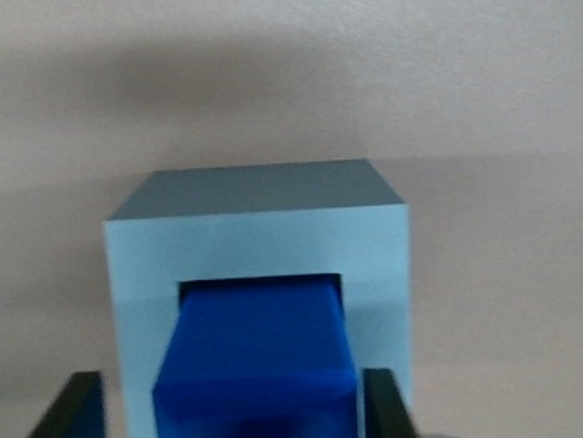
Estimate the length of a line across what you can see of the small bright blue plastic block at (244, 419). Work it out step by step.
Actual span ≈ 4.5 cm
Edge pixels: (157, 424), (355, 413)
Span in pixels = √((355 − 157)² + (424 − 413)²) = 198 px
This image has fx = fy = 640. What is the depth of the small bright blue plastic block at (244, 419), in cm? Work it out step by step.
Distance = focal length × actual span / span in pixels = 640 × 4.5 / 198 = 14.5 cm
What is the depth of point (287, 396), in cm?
14.2
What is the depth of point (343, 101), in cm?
26.1
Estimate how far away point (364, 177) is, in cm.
23.1
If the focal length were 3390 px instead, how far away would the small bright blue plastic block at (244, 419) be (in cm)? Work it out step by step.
Distance = focal length × actual span / span in pixels = 3390 × 4.5 / 198 = 77.0 cm
